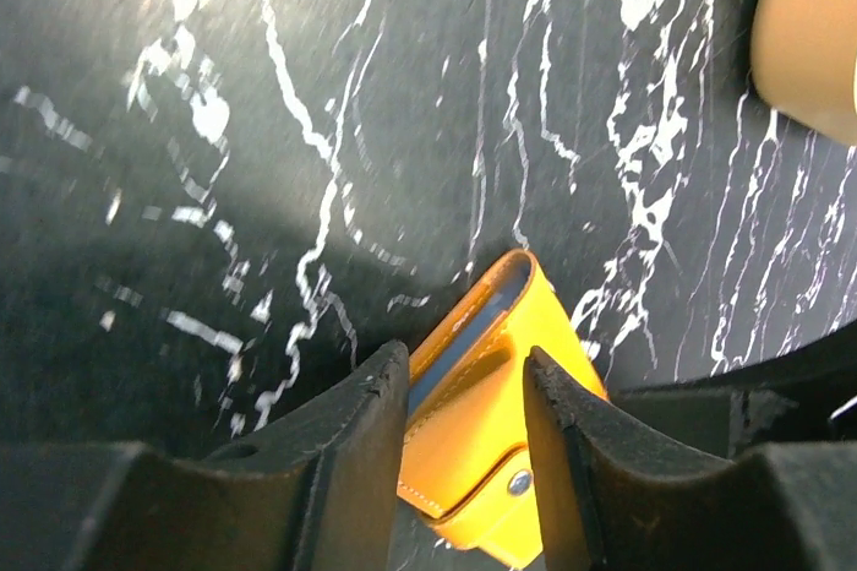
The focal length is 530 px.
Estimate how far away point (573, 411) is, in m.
0.092
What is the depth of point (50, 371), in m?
0.096
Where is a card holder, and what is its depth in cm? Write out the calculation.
Location: (464, 479)
Edge pixels: (441, 535), (548, 284)
Span in pixels = √((548 − 441)² + (535 − 284)²) = 273 px
Physical span ≈ 8.4 cm
Depth = focal length × physical span ÷ span in pixels = 530 × 8.4 ÷ 273 = 16.3 cm
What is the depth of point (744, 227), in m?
0.284
